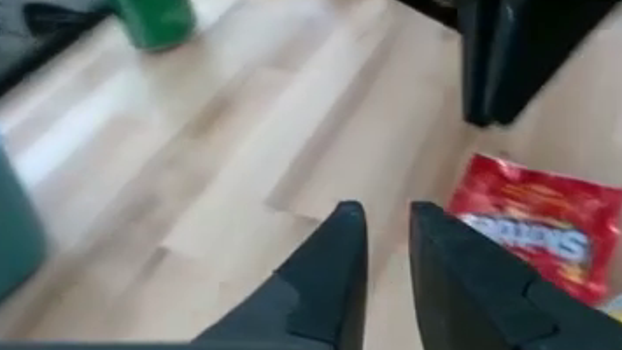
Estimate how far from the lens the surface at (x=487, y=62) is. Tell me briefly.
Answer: Around 231 mm.
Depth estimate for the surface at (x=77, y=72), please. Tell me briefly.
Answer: 514 mm.
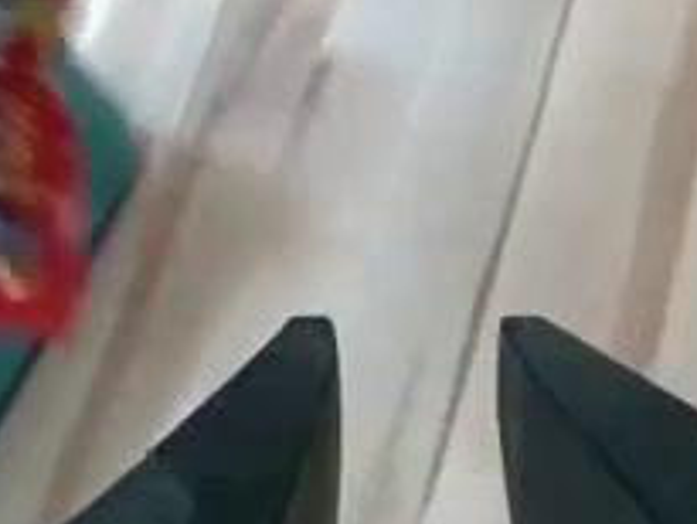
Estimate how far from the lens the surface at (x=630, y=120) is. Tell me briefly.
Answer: Around 256 mm.
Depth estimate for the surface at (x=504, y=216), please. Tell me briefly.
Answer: 266 mm.
